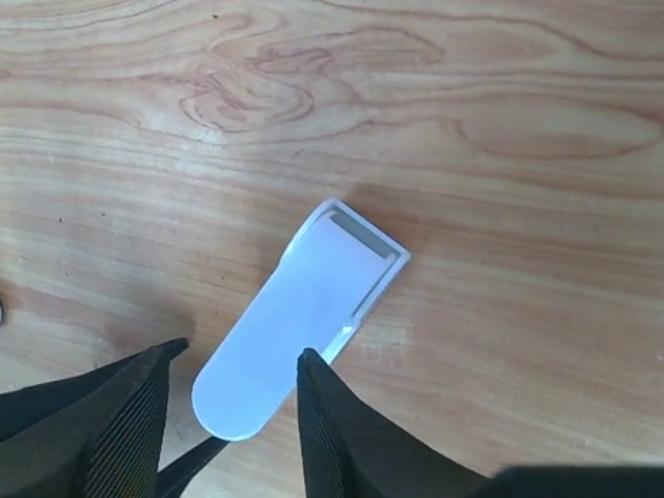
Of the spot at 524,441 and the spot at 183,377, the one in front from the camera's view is the spot at 524,441.
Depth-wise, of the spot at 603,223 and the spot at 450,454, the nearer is the spot at 603,223.
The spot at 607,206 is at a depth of 15.5 cm.
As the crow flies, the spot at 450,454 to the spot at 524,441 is 2.4 cm.
